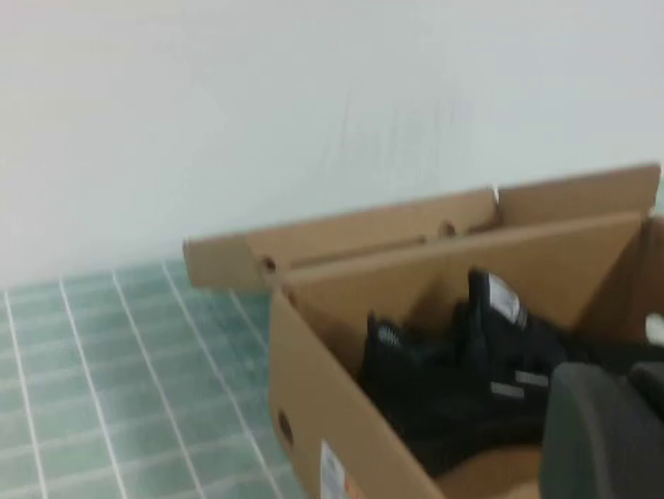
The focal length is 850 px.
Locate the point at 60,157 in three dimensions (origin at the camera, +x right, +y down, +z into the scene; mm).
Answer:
(-227, -77, 702)

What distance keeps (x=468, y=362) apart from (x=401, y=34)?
33.8cm

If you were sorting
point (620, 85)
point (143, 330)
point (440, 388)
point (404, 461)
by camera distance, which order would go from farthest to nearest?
point (620, 85) → point (143, 330) → point (440, 388) → point (404, 461)

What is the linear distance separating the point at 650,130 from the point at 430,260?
478 millimetres

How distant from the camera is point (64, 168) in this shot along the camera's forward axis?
0.709 meters

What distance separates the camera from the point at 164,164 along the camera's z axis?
744mm

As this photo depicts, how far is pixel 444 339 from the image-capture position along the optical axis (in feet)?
1.975

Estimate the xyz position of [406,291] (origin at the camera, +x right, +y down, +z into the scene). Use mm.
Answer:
(52, 30, 598)

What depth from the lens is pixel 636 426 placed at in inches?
3.74

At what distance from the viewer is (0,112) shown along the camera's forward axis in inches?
26.07

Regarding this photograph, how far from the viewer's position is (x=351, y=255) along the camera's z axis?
2.513 feet

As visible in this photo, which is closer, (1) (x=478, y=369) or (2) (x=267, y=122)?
(1) (x=478, y=369)

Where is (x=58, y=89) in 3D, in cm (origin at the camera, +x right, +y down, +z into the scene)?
(-21.7, -12.7, 67.1)

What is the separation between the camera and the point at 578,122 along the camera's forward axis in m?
0.918

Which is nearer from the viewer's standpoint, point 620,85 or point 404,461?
point 404,461

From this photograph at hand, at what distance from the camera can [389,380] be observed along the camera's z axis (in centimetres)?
55.2

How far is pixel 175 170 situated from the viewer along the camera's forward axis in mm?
752

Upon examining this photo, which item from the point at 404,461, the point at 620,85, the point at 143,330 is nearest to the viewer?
the point at 404,461

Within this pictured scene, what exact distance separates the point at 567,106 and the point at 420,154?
169mm

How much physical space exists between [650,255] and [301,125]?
0.317 meters

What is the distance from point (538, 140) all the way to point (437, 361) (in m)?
0.420

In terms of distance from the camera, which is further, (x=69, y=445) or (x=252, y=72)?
(x=252, y=72)

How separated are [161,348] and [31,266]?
0.158 m
